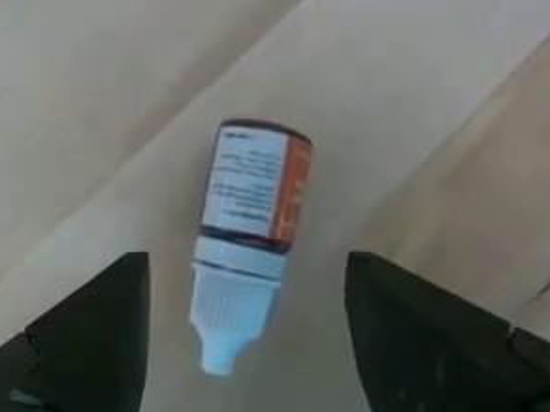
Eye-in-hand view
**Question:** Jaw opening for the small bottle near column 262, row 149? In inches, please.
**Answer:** 0.7 in.

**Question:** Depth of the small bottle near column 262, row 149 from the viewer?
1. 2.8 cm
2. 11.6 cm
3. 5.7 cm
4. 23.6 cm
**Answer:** 2. 11.6 cm

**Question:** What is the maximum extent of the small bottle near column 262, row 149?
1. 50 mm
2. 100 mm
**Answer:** 1. 50 mm

